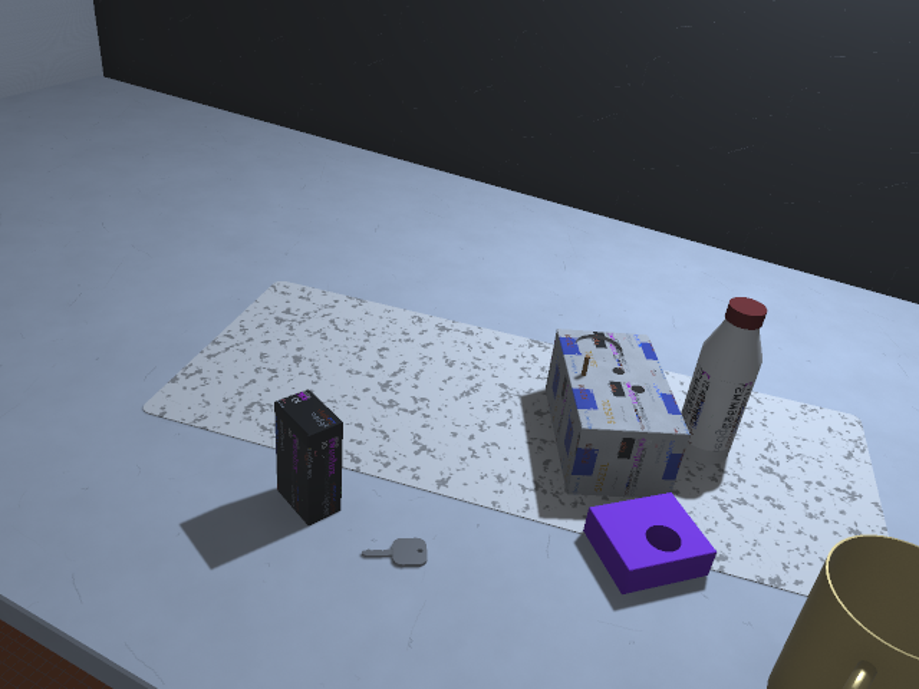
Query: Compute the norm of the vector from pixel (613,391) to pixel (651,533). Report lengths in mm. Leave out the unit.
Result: 120
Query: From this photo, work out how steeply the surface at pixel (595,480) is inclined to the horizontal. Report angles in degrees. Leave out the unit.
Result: 90
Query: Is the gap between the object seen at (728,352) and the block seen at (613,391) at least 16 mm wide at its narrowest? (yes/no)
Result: yes
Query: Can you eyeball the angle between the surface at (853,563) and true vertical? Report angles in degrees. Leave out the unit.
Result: 0
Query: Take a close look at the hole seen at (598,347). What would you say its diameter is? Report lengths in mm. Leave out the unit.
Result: 43
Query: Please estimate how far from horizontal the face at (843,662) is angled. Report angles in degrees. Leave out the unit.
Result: 89
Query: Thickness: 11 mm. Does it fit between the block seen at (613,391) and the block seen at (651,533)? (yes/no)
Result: yes
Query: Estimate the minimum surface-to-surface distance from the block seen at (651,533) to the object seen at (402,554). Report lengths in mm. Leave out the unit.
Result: 123
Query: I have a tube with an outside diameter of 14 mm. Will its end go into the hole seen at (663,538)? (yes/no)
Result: yes
